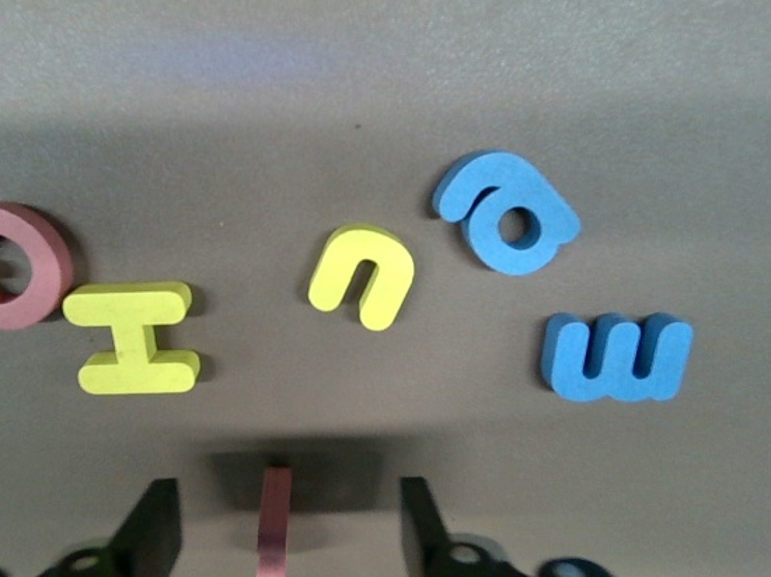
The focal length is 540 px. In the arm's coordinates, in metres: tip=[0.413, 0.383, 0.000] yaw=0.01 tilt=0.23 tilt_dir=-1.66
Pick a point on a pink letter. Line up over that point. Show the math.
Pink letter: at (272, 527)
Spot straight below the gripper: (289, 497)
Offset right in the image ≈ -0.003 m
Offset up in the image ≈ 0.000 m
Image right, in the arm's axes = (cos(yaw), sin(yaw)) = (cos(0.01), sin(0.01)) = (1.000, 0.010)
Image up, in the arm's axes = (-sin(yaw), cos(yaw)) = (-0.010, 1.000)
Move = offset right × image right + offset up × image up = -0.003 × (1.000, 0.010) + 0.000 × (-0.010, 1.000) = (-0.003, 0.000) m
Goal = tip + move = (0.413, 0.383) + (-0.003, 0.000) = (0.410, 0.383) m
Distance to move = √((-0.003)² + 0.000²) = 0.003 m
Lined up before the move (within 0.02 m)? 0.003 < 0.02, so yes
